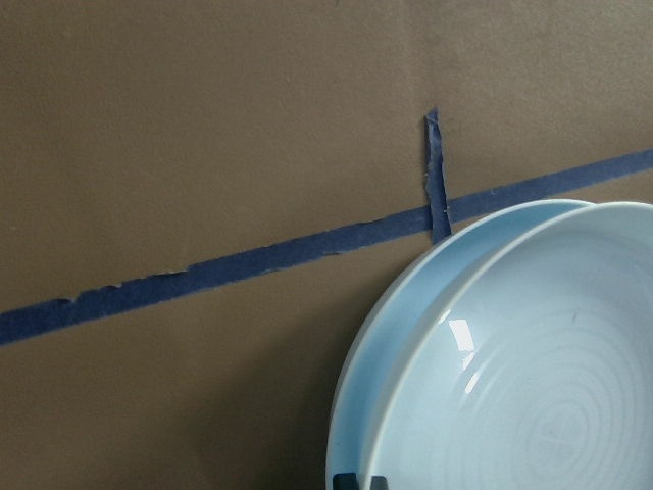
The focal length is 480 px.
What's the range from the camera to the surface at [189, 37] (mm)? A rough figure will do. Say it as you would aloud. one hundred fifty millimetres
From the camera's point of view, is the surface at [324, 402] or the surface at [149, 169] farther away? the surface at [324, 402]
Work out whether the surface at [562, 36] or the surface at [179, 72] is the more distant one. the surface at [562, 36]
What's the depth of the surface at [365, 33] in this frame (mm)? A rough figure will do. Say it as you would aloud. one hundred sixty-nine millimetres
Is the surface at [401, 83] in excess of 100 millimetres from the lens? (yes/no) yes
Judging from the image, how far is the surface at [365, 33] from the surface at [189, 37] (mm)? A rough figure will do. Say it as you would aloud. sixty-one millimetres
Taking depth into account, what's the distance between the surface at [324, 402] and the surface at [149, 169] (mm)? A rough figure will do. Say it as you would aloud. one hundred six millimetres
